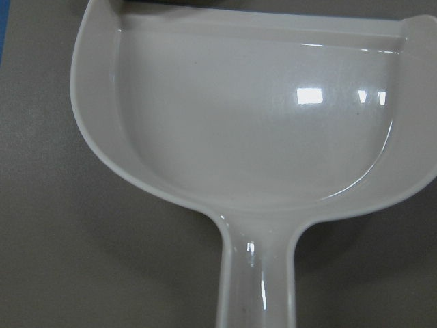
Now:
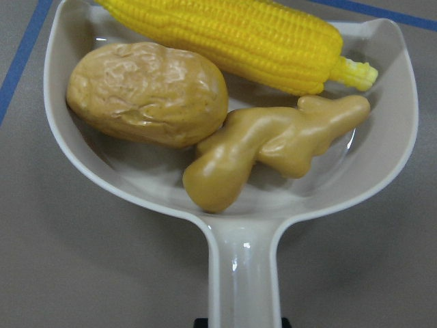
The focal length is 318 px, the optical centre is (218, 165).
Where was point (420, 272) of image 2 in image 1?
out of view
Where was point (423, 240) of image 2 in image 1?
out of view
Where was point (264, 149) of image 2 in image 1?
moved
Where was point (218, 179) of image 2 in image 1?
moved
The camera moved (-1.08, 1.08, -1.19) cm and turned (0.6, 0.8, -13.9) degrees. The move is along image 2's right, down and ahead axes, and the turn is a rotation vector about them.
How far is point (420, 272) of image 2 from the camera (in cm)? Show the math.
Match in image 1: out of view, so can't triangulate
Depth ≈ 21.3 cm
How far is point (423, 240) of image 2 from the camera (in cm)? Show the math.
Match in image 1: out of view, so can't triangulate
Depth ≈ 21.9 cm
